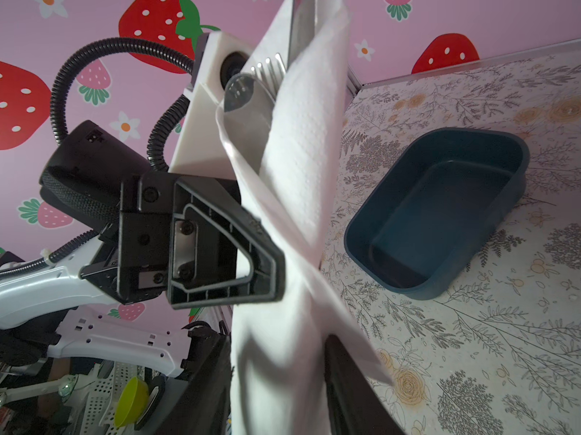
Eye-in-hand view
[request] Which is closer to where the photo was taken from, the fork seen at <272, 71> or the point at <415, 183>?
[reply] The fork seen at <272, 71>.
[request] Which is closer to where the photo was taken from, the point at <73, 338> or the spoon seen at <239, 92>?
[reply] The spoon seen at <239, 92>.
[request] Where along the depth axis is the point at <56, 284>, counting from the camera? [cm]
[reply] 22.1 cm.
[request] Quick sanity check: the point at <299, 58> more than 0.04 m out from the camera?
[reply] Yes.
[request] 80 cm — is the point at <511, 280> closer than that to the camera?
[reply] Yes.
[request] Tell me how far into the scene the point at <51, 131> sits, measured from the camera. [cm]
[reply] 49.8 cm.
